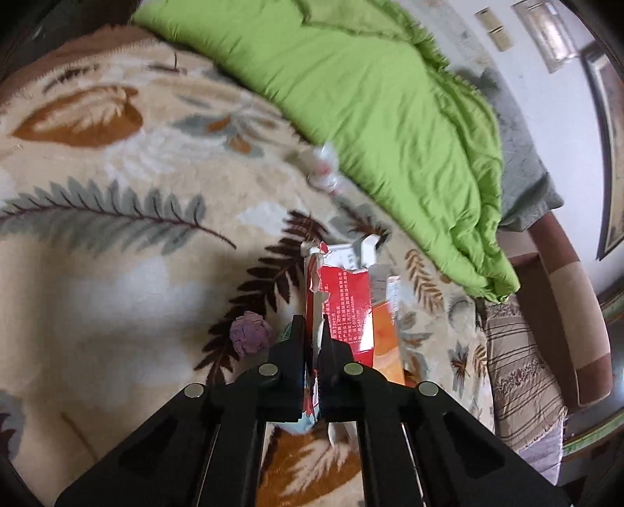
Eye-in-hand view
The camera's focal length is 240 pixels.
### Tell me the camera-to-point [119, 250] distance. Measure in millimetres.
128

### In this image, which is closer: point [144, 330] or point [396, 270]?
point [144, 330]

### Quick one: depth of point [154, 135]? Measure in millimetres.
179

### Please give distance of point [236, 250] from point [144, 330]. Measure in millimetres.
99

